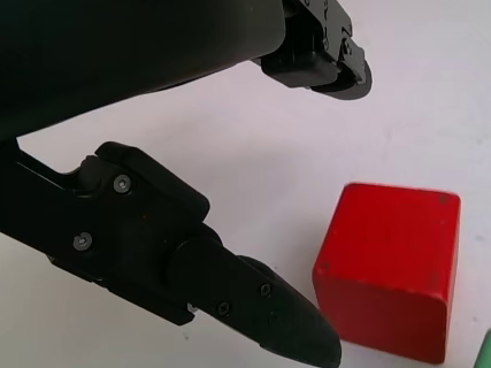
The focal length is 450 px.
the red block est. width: 50 mm
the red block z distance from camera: 164 mm
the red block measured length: 70 mm
